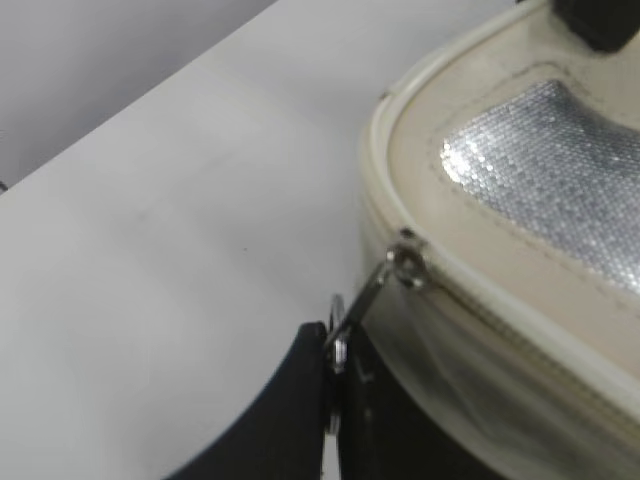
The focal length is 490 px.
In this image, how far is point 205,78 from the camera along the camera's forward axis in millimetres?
321

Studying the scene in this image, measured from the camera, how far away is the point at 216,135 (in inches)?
11.59

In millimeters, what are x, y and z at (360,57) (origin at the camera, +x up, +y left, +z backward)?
(109, -24, -318)

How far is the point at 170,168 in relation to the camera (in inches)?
11.19

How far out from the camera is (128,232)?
26.4 cm

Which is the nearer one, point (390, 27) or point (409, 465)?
point (409, 465)

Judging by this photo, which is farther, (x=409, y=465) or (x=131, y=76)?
(x=131, y=76)

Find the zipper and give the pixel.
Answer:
[480, 305]

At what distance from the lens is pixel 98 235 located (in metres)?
0.265

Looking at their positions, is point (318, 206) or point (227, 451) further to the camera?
point (318, 206)

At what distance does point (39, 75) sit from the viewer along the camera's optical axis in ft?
1.019

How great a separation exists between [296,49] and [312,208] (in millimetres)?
127

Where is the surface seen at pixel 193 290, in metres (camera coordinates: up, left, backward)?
(-0.032, 0.064, -0.242)

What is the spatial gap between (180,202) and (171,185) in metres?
0.014

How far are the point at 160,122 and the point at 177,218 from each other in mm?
74

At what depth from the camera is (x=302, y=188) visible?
10.61 inches

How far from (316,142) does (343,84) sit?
0.048m

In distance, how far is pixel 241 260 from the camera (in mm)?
249
